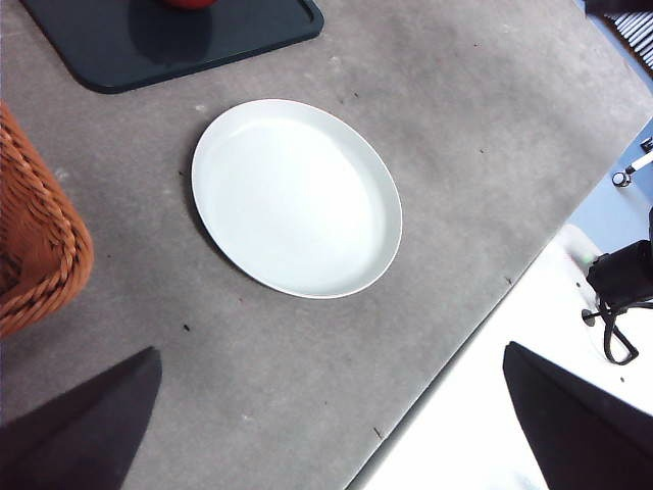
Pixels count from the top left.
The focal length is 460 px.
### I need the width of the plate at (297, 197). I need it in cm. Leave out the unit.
19

